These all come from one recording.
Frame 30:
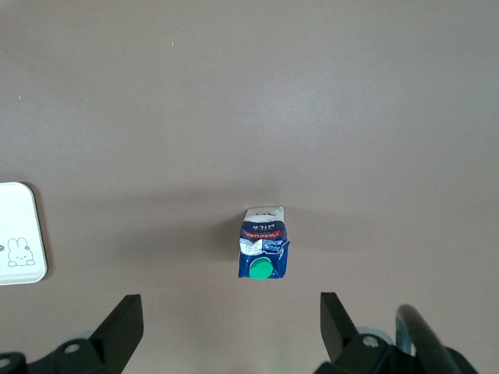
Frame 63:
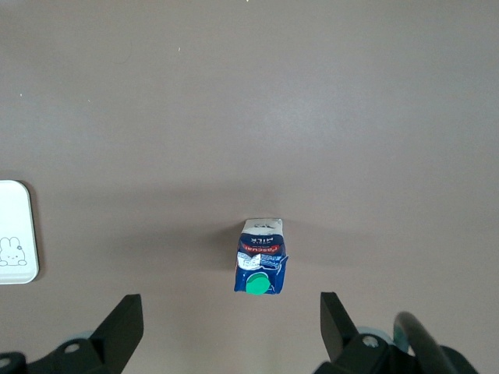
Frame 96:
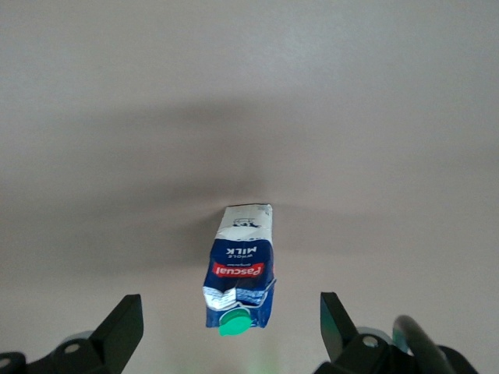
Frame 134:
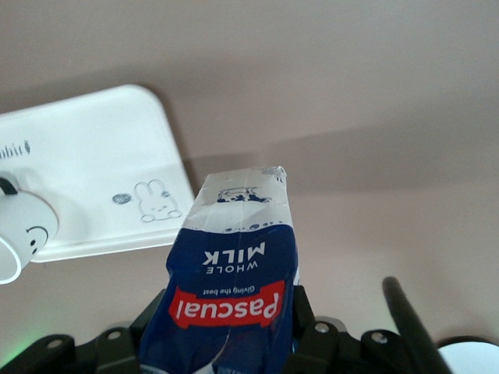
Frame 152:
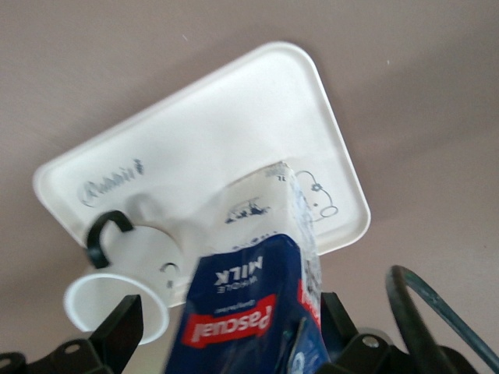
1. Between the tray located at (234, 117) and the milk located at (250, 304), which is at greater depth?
The tray
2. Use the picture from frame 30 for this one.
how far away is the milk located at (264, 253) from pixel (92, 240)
About 418 mm
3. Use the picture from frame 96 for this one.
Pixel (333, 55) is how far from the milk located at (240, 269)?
About 305 mm
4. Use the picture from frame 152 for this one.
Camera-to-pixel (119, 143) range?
About 288 mm
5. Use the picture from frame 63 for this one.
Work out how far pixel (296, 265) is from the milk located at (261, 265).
About 229 mm
